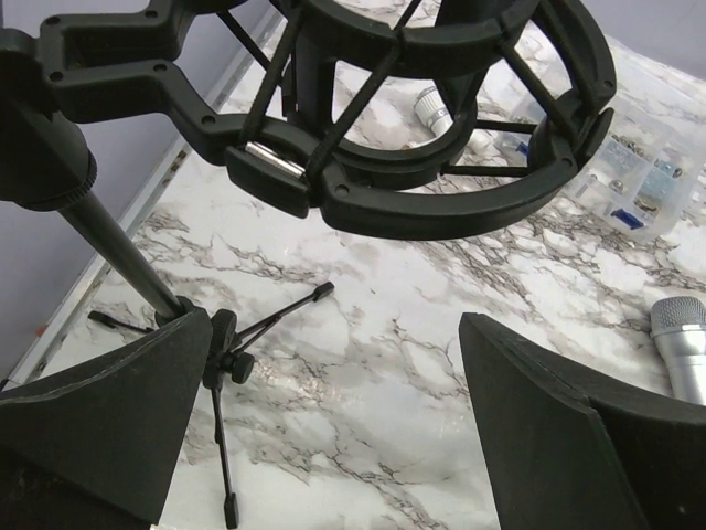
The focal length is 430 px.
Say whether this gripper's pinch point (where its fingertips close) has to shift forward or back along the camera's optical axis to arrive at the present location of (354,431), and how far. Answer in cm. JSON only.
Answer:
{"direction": "forward", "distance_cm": 19.8}

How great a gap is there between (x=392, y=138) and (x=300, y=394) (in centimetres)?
28.4

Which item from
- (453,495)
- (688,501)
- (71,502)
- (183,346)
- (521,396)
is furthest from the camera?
(453,495)

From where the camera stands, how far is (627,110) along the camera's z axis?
1.749 ft

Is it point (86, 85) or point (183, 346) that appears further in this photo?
point (183, 346)

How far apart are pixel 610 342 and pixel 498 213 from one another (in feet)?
1.316

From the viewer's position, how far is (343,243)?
412 millimetres

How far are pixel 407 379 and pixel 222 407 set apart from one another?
0.154 m

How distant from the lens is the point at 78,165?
0.097 meters

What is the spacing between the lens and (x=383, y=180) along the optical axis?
4.09 inches

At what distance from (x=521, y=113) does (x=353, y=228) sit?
0.496 m

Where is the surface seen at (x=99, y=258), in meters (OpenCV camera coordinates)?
(-0.234, -0.010, 0.391)

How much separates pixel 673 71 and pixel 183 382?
727 millimetres

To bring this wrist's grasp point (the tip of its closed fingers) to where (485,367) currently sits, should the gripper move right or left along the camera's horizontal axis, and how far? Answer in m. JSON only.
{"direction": "right", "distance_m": 0.043}

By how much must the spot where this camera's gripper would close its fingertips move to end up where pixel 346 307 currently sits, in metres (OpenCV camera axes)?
(-0.002, 0.014, 0.239)

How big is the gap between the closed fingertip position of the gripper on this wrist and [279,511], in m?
0.239

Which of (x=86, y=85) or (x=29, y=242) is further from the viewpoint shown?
(x=29, y=242)

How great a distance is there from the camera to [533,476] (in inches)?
3.57

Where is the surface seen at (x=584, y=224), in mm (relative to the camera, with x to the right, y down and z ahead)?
(244, -49, 458)

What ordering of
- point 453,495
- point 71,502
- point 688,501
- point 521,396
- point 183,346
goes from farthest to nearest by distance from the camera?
point 453,495
point 183,346
point 521,396
point 71,502
point 688,501

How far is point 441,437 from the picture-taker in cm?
35.4

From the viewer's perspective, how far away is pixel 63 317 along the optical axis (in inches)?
14.46

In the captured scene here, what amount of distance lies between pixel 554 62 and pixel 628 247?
261 mm

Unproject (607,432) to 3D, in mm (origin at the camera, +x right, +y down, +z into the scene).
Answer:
(38, 24, 64)

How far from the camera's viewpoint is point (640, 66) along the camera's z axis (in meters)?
0.574

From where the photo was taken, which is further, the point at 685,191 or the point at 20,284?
the point at 685,191

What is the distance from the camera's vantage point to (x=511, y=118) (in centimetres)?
50.0
